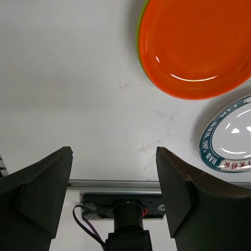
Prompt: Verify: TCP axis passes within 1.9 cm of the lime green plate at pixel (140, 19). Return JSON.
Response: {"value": false}

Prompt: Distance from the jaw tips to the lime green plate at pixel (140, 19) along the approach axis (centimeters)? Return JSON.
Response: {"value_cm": 12.9}

